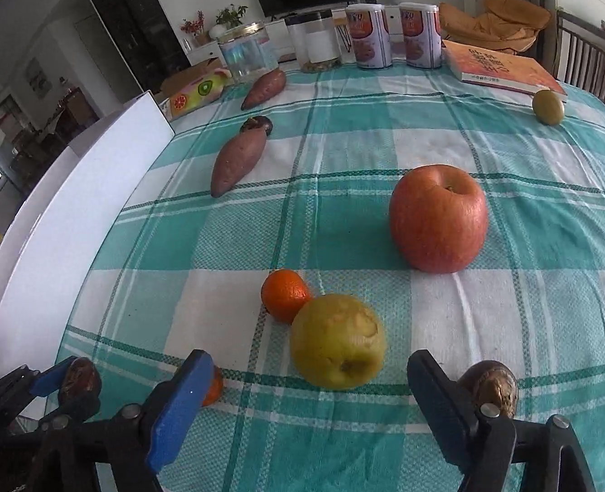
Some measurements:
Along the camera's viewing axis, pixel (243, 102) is 0.389 m out.
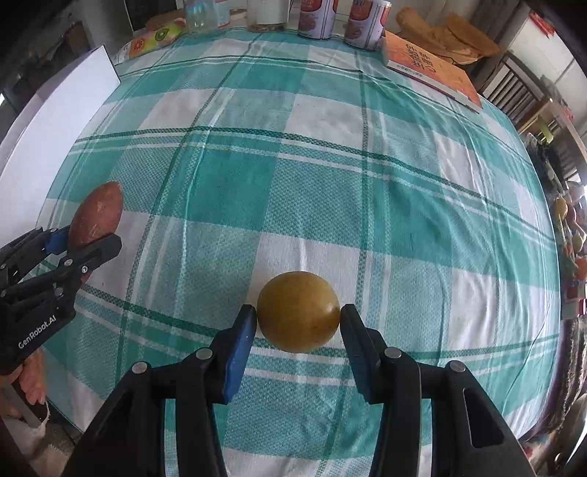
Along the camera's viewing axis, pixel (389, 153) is 0.198 m out.
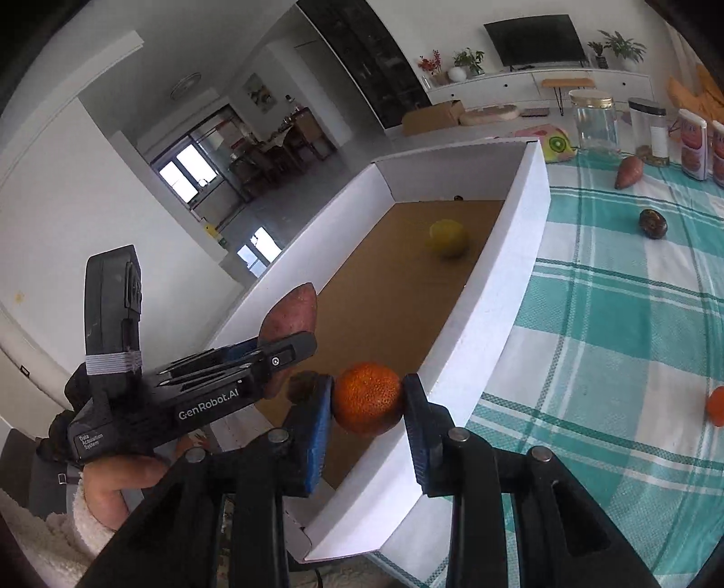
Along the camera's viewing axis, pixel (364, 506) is 0.137 m out.
